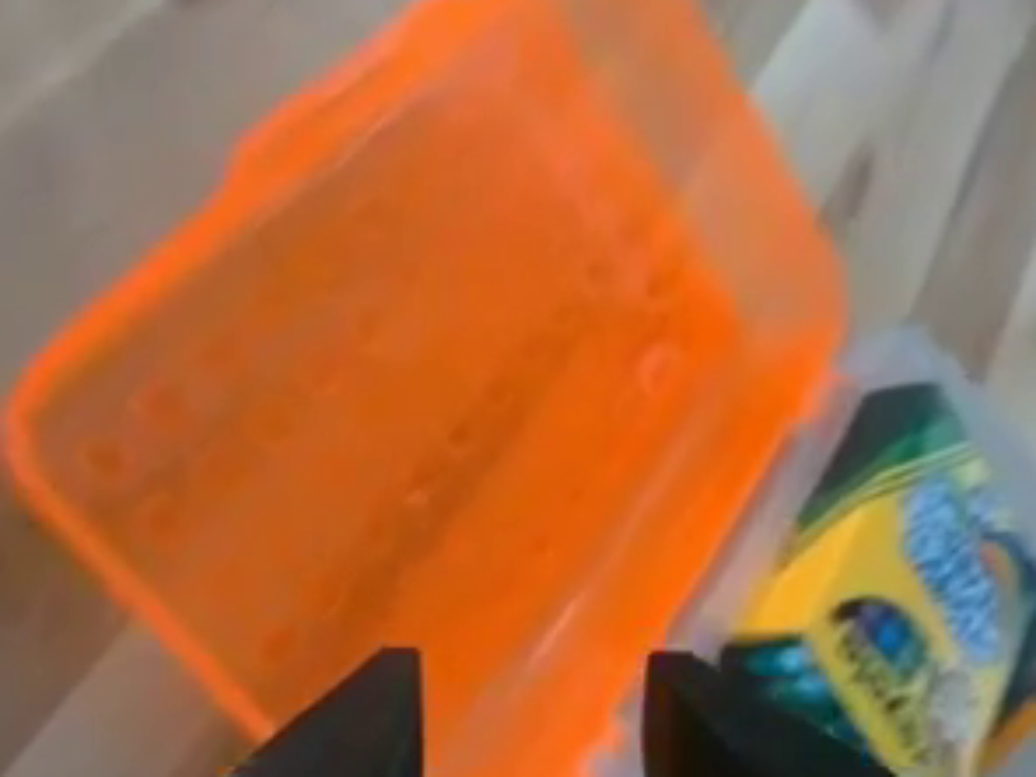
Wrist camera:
Edge to edge, how wide is the lid (cm)? Something like 16 centimeters.
